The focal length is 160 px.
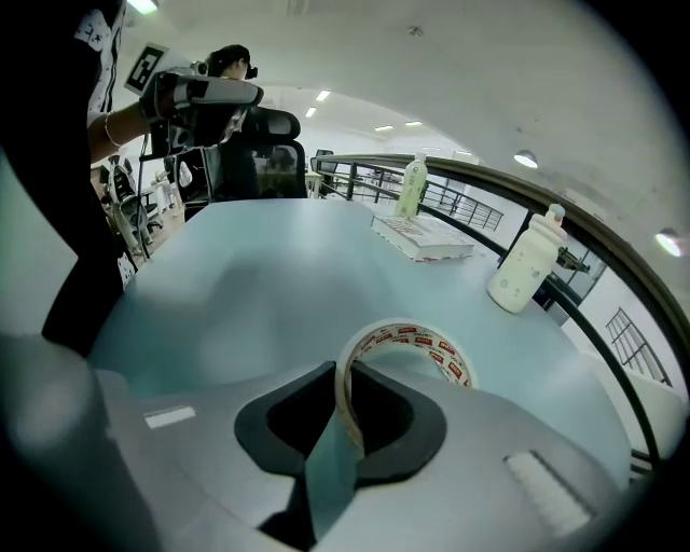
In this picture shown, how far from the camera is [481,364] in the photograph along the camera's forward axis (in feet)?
0.483

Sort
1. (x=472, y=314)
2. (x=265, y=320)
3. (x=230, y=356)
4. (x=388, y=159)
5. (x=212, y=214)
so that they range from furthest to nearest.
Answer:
1. (x=388, y=159)
2. (x=212, y=214)
3. (x=472, y=314)
4. (x=265, y=320)
5. (x=230, y=356)

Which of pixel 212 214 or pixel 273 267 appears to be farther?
pixel 212 214

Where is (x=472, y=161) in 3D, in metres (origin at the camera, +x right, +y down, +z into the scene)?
(3.889, -3.535, 3.482)

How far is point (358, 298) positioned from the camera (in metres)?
0.212

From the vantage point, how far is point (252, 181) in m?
0.640

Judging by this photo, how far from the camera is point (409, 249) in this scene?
12.57 inches

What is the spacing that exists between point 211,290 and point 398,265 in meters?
0.300

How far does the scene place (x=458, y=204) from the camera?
14.277ft

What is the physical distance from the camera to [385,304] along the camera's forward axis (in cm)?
20.9

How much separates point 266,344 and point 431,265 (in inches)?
12.53

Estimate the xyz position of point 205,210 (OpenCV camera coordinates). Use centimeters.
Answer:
(-46.3, -22.7, 42.5)

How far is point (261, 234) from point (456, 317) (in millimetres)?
393

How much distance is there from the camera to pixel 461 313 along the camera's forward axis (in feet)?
0.701

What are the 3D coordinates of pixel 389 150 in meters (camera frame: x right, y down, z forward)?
(1.839, -5.100, 5.359)

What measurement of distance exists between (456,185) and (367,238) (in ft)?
20.526

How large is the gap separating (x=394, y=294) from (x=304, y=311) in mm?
126

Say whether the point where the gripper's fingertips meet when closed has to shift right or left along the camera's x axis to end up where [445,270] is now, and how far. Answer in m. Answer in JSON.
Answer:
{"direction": "right", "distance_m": 0.220}

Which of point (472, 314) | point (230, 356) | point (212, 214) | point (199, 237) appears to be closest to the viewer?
point (230, 356)

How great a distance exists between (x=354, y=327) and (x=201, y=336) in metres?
0.165

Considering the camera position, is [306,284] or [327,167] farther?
[327,167]

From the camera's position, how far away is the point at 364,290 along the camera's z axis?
226 millimetres

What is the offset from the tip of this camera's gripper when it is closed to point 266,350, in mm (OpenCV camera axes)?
(-65, 15, 31)

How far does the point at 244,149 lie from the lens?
0.561m

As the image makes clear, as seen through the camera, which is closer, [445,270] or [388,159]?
[445,270]

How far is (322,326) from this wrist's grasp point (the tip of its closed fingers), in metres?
0.066

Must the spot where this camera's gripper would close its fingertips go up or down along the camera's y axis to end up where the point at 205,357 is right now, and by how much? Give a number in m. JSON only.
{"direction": "down", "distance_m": 0.021}
